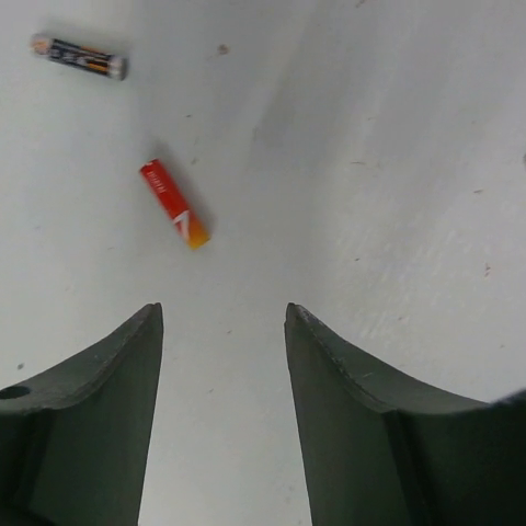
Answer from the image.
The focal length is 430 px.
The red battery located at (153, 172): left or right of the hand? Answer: From what I can see, left.
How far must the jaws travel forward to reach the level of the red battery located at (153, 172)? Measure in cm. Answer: Around 6.7 cm forward.
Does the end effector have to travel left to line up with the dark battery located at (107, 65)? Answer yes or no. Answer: yes
